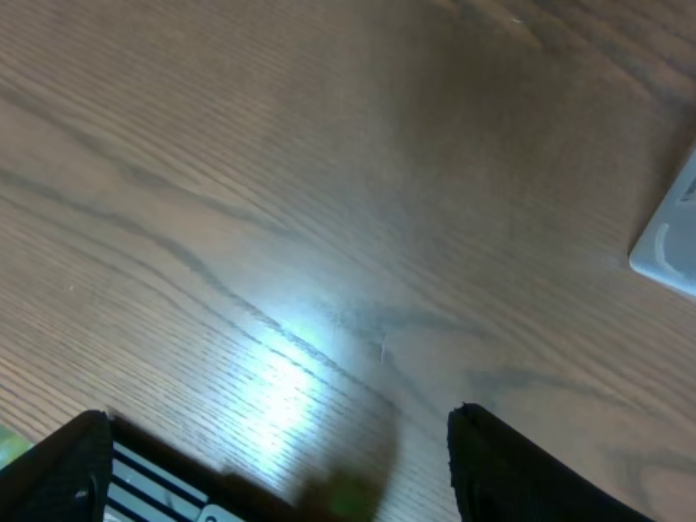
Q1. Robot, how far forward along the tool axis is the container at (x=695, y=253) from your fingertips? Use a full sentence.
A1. In the gripper's forward direction, the gap from the tips to the container at (x=695, y=253) measures 14.0 cm.

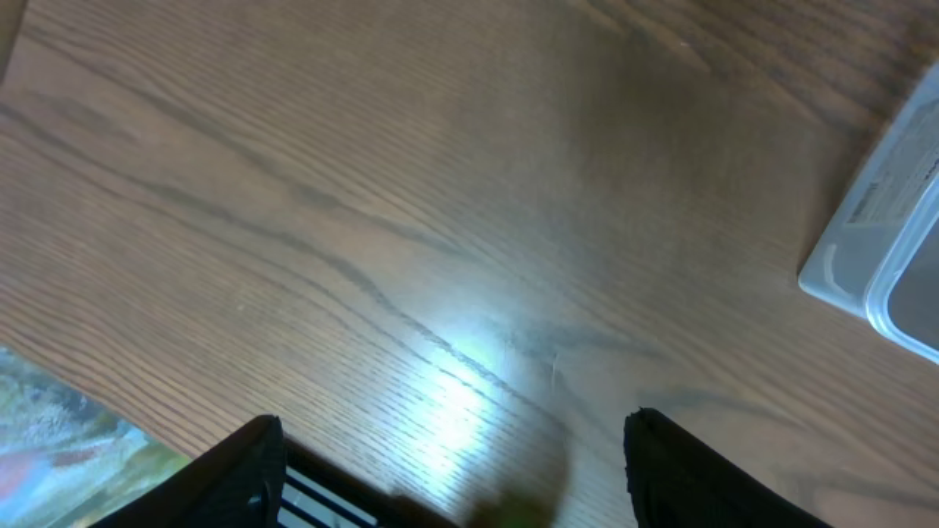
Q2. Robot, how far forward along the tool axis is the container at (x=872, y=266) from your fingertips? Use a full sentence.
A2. In the gripper's forward direction, the gap from the tips to the container at (x=872, y=266) measures 13.4 cm.

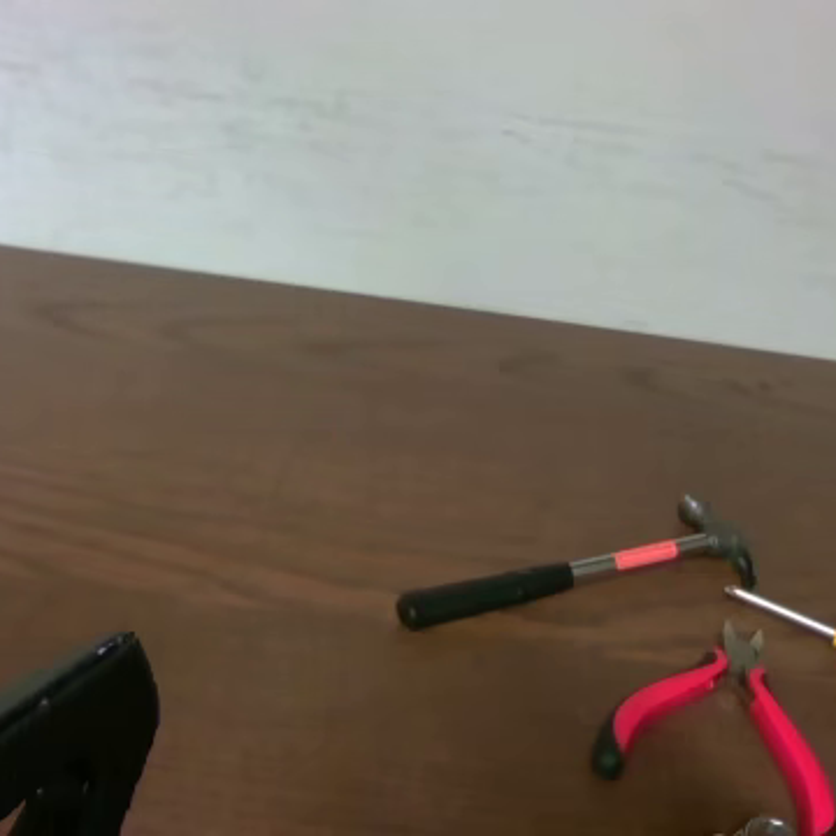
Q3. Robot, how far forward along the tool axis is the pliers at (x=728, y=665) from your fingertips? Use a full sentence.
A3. In the gripper's forward direction, the gap from the tips to the pliers at (x=728, y=665) measures 16.9 cm.

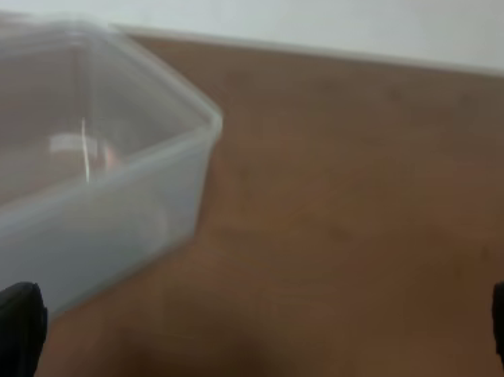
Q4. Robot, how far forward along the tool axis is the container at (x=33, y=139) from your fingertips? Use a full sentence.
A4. In the gripper's forward direction, the gap from the tips to the container at (x=33, y=139) measures 25.5 cm.

